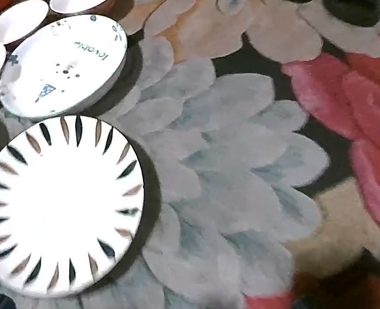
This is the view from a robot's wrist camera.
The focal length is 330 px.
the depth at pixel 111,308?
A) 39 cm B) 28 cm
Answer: B
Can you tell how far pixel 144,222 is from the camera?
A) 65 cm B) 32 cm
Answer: B
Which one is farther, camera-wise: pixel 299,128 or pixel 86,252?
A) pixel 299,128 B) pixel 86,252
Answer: A
